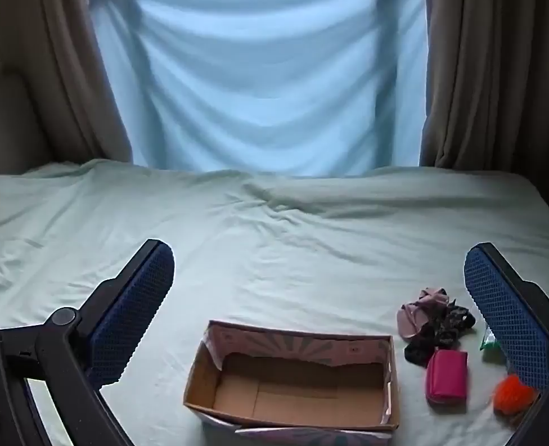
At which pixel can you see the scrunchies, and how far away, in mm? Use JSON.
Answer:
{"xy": [433, 321], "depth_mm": 576}

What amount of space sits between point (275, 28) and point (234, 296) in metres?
0.813

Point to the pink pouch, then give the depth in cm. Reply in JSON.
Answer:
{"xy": [446, 373], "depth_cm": 48.7}

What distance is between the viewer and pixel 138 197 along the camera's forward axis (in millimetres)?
1055

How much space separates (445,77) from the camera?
762 mm

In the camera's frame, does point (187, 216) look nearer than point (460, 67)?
No

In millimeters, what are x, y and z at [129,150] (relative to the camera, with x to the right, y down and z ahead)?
(-623, -278, 1351)

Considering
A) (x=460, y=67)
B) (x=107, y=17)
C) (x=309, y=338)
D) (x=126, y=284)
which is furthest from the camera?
(x=107, y=17)

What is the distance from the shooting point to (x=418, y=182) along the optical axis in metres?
0.888

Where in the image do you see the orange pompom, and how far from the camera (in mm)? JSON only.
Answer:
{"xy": [513, 396], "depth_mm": 397}

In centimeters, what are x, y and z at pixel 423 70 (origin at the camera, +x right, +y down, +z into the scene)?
(47.8, -48.1, 95.2)

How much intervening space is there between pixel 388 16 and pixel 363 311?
85.7cm

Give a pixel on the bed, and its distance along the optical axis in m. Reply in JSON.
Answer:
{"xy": [265, 240], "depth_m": 0.858}

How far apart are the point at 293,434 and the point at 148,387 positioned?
0.296m

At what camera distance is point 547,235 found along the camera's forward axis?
676 millimetres

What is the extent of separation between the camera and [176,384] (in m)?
0.581

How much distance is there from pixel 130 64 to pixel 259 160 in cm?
63.9

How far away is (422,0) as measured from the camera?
0.820m

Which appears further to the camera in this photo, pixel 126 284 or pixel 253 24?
pixel 253 24

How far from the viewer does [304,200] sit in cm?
92.0

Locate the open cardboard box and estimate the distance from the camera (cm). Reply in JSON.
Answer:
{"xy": [294, 383], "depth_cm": 56.3}

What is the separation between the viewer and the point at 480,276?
10.3 cm
